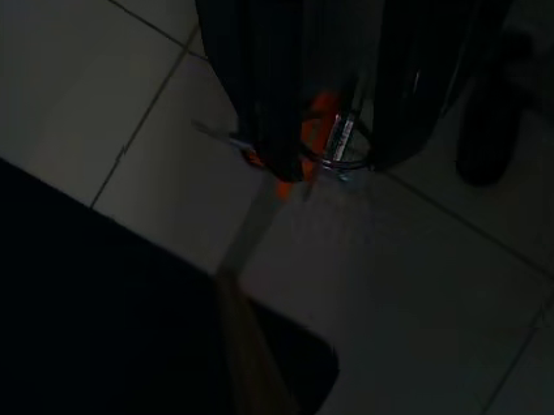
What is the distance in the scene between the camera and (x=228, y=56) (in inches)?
3.18

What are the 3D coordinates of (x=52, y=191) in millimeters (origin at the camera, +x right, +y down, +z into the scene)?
(-282, -20, 662)

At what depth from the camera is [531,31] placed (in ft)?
2.179

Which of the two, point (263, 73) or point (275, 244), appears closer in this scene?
point (263, 73)

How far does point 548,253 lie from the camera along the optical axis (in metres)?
0.682

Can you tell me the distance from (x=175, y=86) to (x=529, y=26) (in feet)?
1.509

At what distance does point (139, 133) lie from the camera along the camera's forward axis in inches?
26.50

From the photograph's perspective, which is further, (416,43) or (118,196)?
(118,196)

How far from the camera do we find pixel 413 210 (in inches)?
26.75

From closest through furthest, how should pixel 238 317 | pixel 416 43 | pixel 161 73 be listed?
pixel 416 43, pixel 238 317, pixel 161 73

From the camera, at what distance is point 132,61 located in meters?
0.668

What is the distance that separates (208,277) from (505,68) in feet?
1.505

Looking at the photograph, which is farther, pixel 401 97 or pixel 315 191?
pixel 315 191

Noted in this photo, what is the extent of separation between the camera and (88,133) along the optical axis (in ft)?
2.201

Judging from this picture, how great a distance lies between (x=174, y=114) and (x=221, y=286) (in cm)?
23.0

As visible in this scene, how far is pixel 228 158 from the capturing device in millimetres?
677

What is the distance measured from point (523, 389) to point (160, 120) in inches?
23.97

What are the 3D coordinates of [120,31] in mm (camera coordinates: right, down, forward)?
(-196, -220, 666)

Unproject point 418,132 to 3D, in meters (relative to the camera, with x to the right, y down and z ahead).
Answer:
(0.025, -0.013, 0.093)

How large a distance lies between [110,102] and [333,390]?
0.478m

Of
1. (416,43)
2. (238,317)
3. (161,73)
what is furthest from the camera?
(161,73)

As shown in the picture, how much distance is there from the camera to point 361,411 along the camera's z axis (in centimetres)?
68.9

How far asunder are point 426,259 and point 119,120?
0.437 m
